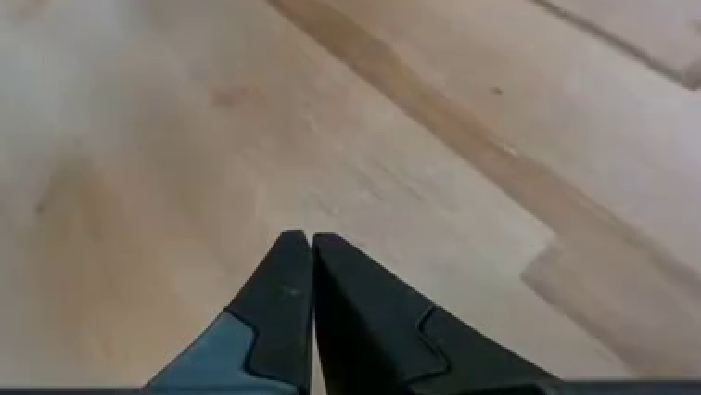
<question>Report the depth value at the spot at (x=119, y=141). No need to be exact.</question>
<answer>9 inches</answer>
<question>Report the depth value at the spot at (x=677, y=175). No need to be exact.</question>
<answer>6 inches</answer>
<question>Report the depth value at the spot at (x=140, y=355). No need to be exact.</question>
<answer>7 inches</answer>
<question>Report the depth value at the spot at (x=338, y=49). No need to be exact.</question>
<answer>7 inches</answer>
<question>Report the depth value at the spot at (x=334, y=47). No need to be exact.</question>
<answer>7 inches</answer>
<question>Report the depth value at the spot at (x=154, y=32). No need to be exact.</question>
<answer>9 inches</answer>
